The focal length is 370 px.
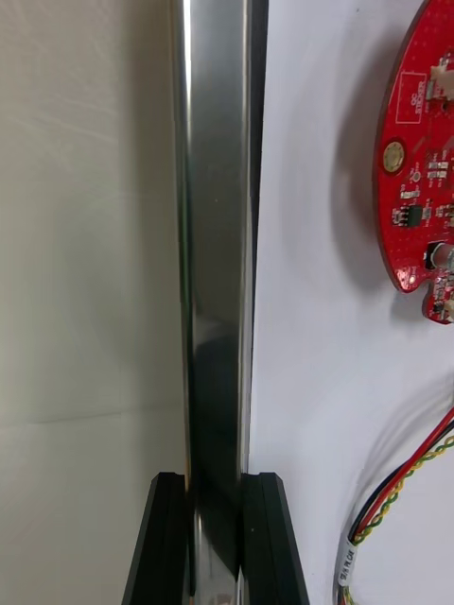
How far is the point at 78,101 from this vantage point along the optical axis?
9.8 centimetres

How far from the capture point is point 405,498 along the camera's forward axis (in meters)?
0.17

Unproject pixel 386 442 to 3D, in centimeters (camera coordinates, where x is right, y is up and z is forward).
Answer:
(7.2, -6.0, 15.8)

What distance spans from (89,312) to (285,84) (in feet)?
0.29

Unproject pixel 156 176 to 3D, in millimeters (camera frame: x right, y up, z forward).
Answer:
(-18, 36, 107)

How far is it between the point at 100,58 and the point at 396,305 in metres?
0.12

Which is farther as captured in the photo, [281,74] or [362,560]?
[362,560]

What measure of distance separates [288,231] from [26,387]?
100 mm

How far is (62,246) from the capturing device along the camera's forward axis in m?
0.11

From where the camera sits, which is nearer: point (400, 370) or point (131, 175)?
point (131, 175)

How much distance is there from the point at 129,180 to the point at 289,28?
0.06 metres

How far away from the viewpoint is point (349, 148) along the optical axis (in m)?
0.11

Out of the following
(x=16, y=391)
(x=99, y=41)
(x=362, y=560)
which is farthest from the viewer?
(x=362, y=560)

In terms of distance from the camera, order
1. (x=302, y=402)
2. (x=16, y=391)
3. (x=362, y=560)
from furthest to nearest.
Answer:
(x=362, y=560), (x=302, y=402), (x=16, y=391)

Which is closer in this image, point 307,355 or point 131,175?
point 131,175

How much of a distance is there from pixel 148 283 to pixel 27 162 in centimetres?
4.7

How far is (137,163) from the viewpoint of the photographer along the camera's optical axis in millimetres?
105

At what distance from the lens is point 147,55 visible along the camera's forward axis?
97 mm

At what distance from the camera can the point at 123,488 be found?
143 millimetres

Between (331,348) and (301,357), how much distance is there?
12 millimetres

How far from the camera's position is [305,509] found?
0.16 meters

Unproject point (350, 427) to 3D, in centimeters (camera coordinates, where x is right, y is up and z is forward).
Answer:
(5.4, -5.1, 15.2)

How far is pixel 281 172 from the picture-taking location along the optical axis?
11.3 centimetres
